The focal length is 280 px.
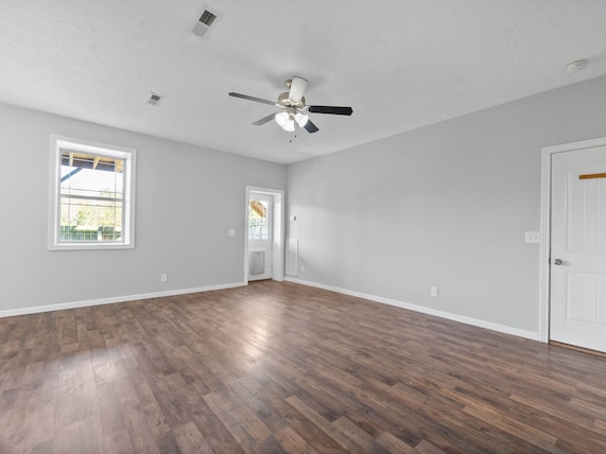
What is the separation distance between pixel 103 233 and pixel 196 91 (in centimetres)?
301

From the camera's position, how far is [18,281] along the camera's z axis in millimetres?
4018

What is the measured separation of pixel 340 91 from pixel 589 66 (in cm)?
243

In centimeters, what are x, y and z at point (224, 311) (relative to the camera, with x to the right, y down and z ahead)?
(-117, 127, 423)

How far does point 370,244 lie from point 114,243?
14.3ft

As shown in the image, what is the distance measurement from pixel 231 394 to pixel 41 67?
369 cm

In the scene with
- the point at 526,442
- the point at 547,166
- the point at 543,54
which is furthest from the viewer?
the point at 547,166

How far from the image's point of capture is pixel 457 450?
5.02 feet

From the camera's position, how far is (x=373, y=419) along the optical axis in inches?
70.7

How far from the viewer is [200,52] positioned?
2.61m

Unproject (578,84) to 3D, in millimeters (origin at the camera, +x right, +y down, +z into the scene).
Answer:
(2967, -1532, 2837)

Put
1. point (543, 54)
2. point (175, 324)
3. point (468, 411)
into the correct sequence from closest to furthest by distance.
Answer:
point (468, 411), point (543, 54), point (175, 324)

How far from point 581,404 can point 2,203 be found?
21.5 feet

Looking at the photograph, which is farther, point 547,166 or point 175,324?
point 175,324

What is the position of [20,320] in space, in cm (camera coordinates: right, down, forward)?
(-362, 121, 377)

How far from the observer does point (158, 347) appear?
2.94 metres

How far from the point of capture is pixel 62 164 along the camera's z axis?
4.42 meters

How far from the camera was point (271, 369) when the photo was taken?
2.46 metres

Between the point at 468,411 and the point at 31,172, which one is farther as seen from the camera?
the point at 31,172

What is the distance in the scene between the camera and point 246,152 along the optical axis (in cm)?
586

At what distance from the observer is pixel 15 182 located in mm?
4014

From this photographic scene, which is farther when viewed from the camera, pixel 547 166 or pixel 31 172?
pixel 31 172

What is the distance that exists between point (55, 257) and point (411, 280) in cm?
536
